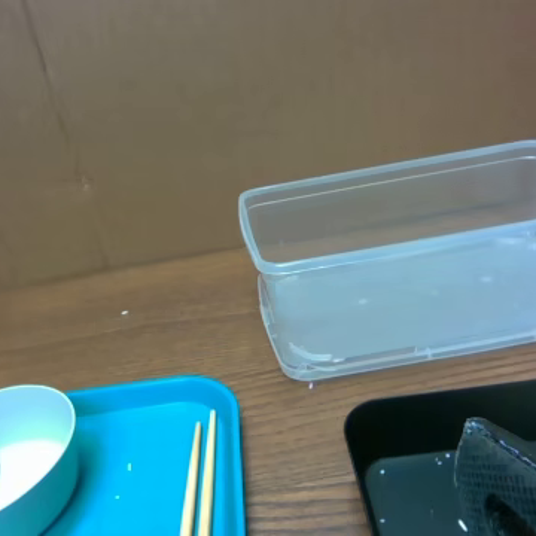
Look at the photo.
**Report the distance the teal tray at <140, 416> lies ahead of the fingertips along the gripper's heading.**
~21.9 cm

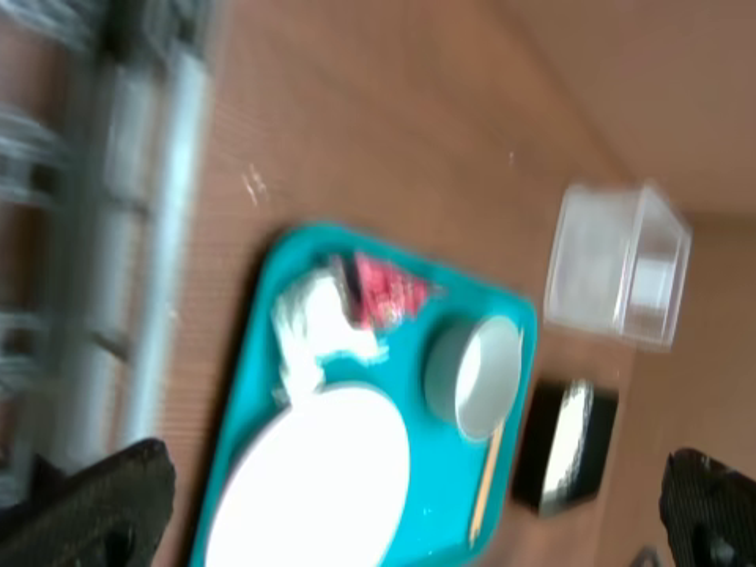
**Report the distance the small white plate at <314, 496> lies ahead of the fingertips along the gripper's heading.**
~20.5 cm

